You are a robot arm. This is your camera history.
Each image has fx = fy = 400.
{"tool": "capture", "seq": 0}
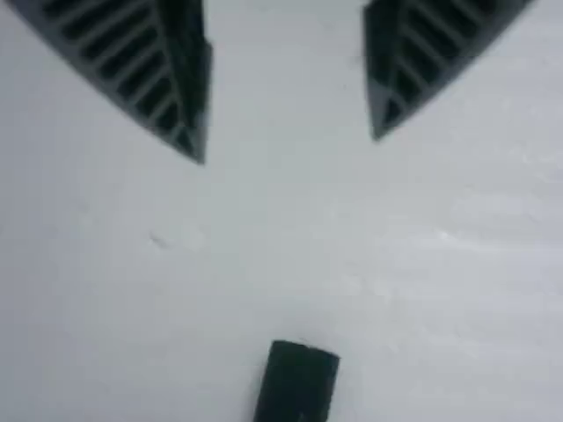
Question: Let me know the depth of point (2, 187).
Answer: 24.2 cm

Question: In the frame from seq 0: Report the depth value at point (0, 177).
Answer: 24.1 cm

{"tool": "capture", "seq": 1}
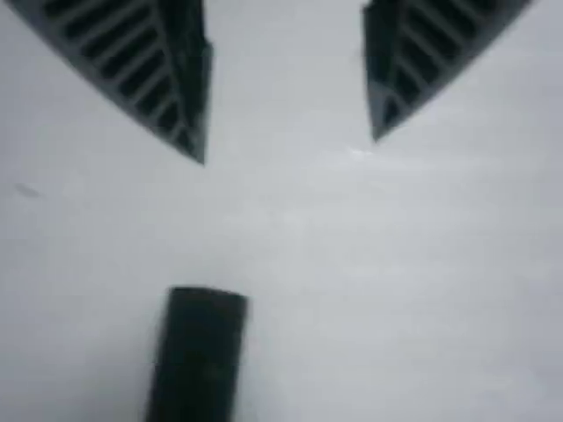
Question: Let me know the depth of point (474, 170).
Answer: 18.3 cm

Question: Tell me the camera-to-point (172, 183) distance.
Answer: 20.7 cm

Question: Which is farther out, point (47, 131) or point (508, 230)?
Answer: point (47, 131)

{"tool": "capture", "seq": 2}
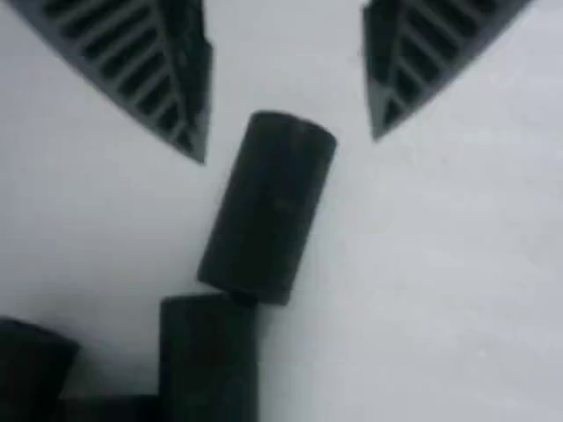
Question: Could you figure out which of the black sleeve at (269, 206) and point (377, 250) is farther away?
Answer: point (377, 250)

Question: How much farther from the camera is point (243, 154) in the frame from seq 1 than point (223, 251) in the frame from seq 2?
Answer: 6.0 cm

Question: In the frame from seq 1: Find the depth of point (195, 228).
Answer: 20.8 cm

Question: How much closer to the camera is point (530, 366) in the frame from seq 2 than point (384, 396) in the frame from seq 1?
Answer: 3.3 cm

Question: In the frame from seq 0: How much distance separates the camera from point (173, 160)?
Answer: 23.1 cm

